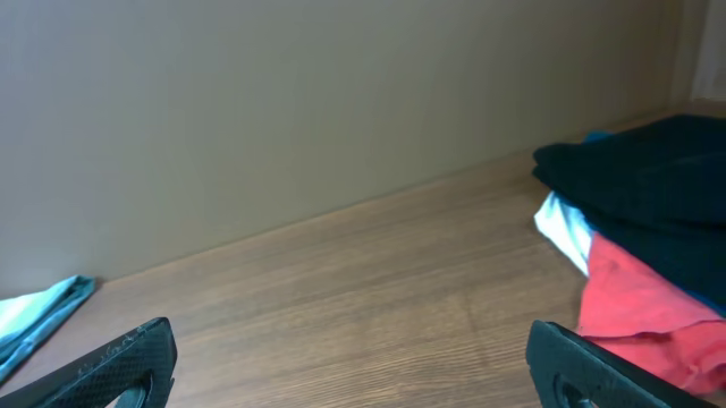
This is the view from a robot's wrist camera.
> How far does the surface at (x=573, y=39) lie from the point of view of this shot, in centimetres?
52.2 centimetres.
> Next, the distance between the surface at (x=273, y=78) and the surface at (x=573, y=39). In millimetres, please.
431 millimetres.
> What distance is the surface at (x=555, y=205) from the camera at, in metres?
0.441 metres.
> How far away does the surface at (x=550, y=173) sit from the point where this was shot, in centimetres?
47.1 centimetres.
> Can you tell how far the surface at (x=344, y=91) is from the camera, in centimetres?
53.7 centimetres.
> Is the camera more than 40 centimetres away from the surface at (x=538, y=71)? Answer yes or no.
Yes.
